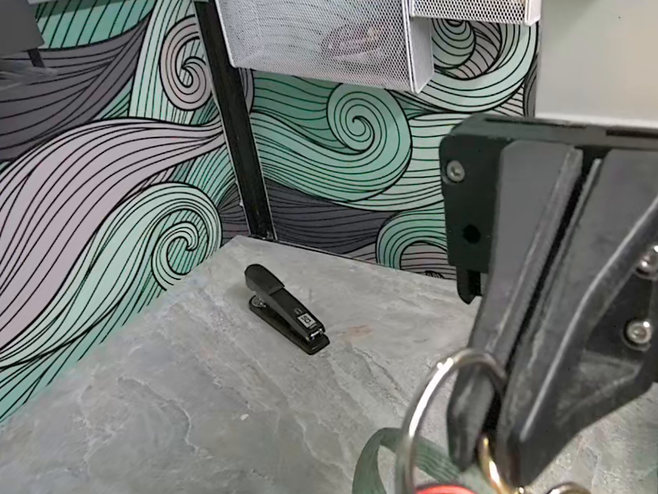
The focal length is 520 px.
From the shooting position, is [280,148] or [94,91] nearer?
[94,91]

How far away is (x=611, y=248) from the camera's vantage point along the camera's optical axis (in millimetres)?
103

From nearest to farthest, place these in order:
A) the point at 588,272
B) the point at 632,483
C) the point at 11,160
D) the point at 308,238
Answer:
the point at 588,272
the point at 632,483
the point at 11,160
the point at 308,238

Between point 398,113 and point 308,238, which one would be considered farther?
point 308,238

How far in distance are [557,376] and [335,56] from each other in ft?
2.12

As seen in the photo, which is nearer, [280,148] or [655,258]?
[655,258]

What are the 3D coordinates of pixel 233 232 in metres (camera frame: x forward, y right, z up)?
(0.976, -0.149, 0.020)

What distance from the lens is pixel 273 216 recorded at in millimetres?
1001

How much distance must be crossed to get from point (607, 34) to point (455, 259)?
82mm

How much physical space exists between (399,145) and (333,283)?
219mm

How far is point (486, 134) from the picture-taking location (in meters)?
0.15

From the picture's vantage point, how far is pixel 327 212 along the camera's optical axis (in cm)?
93.3

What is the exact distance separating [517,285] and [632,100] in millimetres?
65

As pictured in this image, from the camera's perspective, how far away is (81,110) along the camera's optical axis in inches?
29.35

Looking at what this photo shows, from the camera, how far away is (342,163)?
2.848 feet

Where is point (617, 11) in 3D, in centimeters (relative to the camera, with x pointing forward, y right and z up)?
(12.4, 7.4, 5.8)

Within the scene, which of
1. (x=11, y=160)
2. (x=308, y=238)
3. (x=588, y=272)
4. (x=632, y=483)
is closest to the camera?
(x=588, y=272)

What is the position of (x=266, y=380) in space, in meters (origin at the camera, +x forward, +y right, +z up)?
(0.670, -0.069, -0.154)

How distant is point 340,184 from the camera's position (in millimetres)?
890

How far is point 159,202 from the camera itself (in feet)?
2.81

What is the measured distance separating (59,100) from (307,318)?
36.5 centimetres

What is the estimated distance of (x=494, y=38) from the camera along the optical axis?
0.65 meters

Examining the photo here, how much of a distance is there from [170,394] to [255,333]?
12.3 cm
